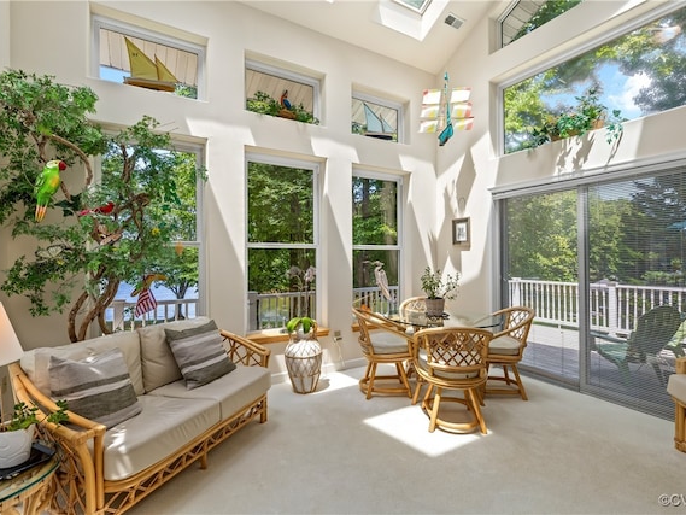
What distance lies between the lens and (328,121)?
13.7ft

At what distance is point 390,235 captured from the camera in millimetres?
4889

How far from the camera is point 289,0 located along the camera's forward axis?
377cm

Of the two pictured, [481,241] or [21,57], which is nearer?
[21,57]

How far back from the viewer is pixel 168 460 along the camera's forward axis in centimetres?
194

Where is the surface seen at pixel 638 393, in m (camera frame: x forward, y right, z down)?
(3.09, 2.53, 1.17)

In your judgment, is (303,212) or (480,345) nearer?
(480,345)

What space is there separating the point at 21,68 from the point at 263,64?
6.75ft

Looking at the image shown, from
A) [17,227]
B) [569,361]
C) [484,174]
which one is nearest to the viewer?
[17,227]

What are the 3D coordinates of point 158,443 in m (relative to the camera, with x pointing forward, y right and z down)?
(1.87, -0.94, 0.95)

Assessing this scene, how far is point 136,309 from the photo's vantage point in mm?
3132

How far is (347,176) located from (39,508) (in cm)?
367

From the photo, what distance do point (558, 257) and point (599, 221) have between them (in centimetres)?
51

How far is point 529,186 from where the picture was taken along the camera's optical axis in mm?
3900

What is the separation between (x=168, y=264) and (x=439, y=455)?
7.80 feet

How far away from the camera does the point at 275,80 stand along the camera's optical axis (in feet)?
13.3

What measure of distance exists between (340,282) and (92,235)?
2.45 metres

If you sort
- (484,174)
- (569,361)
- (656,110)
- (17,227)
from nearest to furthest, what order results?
(17,227) < (656,110) < (569,361) < (484,174)

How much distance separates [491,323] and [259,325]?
2.34 meters

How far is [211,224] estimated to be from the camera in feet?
11.6

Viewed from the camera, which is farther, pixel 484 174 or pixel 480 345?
pixel 484 174

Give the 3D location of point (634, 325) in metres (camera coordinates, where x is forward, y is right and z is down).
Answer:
(3.15, 2.55, 0.59)

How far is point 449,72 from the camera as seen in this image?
4.88 m
